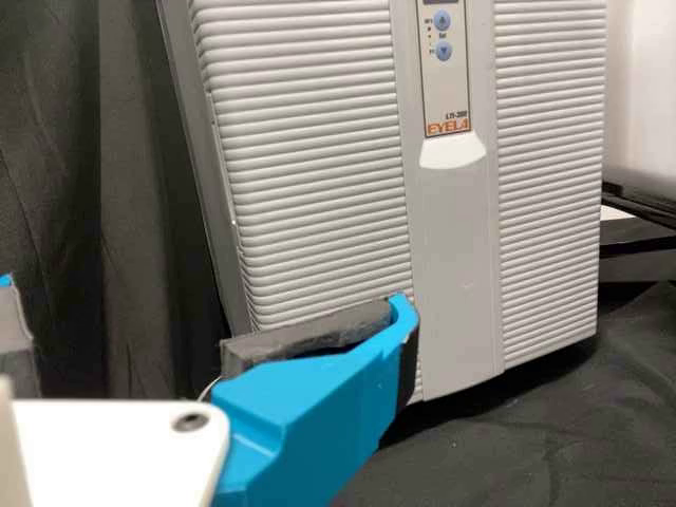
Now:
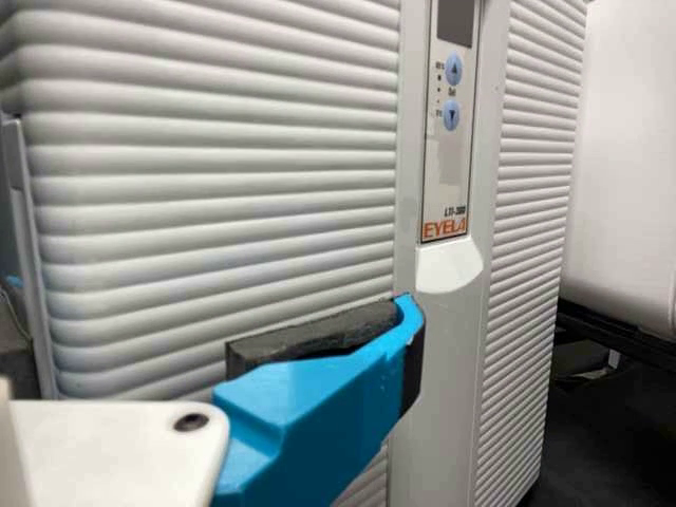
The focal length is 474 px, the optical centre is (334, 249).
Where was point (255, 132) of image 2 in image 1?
[301, 84]
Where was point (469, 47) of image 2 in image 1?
[455, 2]
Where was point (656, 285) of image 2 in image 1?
out of view
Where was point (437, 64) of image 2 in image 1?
[426, 21]
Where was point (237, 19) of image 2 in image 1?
[286, 31]
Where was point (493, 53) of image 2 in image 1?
[480, 1]
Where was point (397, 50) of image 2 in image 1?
[389, 21]
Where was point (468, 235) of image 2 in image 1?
[472, 131]
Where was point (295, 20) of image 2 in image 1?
[317, 22]
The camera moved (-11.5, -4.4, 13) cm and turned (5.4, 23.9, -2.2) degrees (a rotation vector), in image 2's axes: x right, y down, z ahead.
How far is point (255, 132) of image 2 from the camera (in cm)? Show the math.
Match in image 1: (301, 84)
Lens distortion: small
Without the rotation = (301, 84) rotated by (-5.4, -23.9, 2.2) degrees = (94, 111)
Parallax in x = 94 − 255 = -161 px
Pixels from centre = 94 − 334 = -240 px
Depth = (focal length × move right − pixels from centre × move ahead) ÷ parallax = (474 × (-11.5) − (-240) × 13) ÷ (-161) = (-5451 − (-3120)) ÷ (-161) = -2331 ÷ (-161) = 14.5 cm
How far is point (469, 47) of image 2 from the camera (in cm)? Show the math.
Match in image 1: (455, 2)
Lens distortion: small
Without the rotation = (455, 2) rotated by (-5.4, -23.9, 2.2) degrees = (261, 62)
Parallax in x = 261 − 469 = -208 px
Pixels from centre = 261 − 334 = -73 px
Depth = (focal length × move right − pixels from centre × move ahead) ÷ parallax = (474 × (-11.5) − (-73) × 13) ÷ (-208) = (-5451 − (-949)) ÷ (-208) = -4502 ÷ (-208) = 21.6 cm
